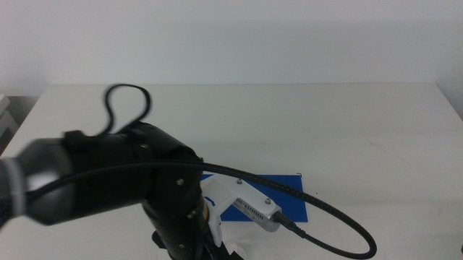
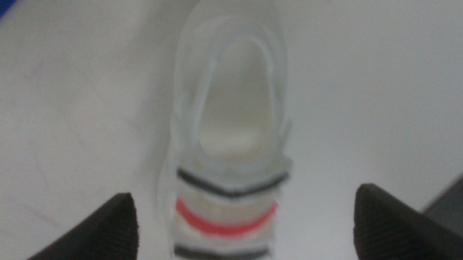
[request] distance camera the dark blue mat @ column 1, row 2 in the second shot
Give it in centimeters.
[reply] 13.9
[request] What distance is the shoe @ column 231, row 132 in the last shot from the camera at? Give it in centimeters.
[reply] 14.5
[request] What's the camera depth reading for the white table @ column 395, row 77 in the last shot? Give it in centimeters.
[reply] 15.6
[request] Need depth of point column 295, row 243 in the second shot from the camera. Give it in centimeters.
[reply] 17.7
